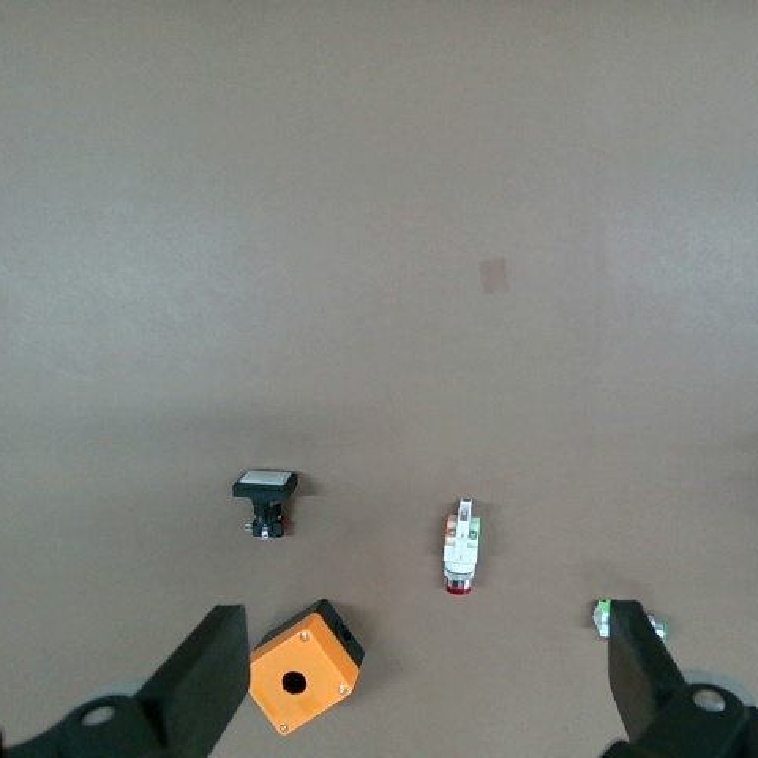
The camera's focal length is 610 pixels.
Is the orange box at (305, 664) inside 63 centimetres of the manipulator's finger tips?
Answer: Yep
